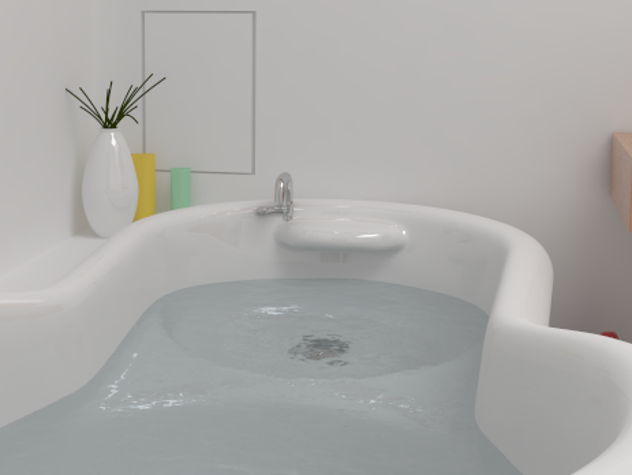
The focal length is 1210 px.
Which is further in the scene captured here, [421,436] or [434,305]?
[434,305]

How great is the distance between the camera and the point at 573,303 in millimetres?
2442

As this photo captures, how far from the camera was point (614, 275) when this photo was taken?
95.3 inches

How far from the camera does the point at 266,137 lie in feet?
8.08

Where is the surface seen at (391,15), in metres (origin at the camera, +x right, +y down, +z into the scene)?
(0.15, -0.44, 2.38)

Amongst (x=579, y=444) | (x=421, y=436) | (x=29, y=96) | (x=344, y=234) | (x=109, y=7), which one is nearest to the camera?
(x=579, y=444)

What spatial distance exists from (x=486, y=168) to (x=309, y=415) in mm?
954

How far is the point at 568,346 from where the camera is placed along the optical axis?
1.34 metres

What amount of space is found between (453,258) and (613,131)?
0.42m

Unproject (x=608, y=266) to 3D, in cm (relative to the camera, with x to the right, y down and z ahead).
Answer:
(56, 5, 242)

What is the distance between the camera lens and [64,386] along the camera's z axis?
163cm

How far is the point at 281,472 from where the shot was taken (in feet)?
4.60

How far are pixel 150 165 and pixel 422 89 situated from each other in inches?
22.6

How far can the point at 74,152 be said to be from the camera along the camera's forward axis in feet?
7.83

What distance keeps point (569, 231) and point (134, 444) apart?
47.5 inches

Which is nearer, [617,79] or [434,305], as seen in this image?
[434,305]

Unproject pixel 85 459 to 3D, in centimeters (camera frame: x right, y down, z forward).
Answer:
(-27, 26, 143)

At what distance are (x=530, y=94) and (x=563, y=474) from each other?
1.20 meters

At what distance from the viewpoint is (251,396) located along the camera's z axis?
1677 millimetres

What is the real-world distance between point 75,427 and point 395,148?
3.58ft

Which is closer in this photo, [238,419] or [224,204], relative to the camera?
[238,419]

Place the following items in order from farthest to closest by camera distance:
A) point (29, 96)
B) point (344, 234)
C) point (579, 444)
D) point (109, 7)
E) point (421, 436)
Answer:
point (109, 7), point (344, 234), point (29, 96), point (421, 436), point (579, 444)

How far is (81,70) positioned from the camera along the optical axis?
2.40 meters
